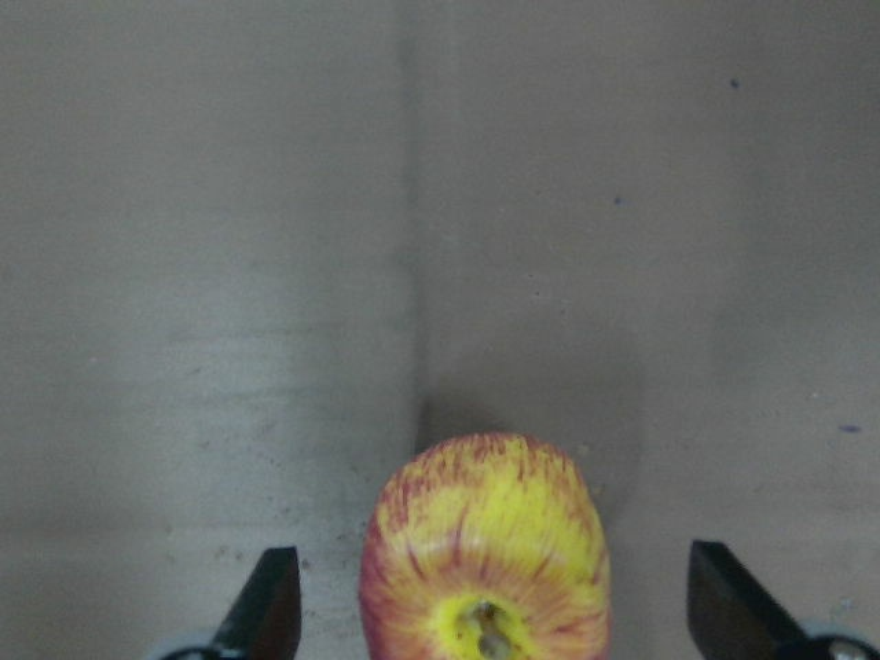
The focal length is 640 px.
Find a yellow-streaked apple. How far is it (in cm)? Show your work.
Location: (484, 563)
Endpoints: (365, 546), (605, 546)
Apparent size = 605 - 365 = 240 px
Real size ~ 5.7 cm
Depth = focal length * real size / apparent size = 640 * 5.7 / 240 = 15.2 cm
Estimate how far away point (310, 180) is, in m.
0.195
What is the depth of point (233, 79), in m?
0.192
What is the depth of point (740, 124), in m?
0.189
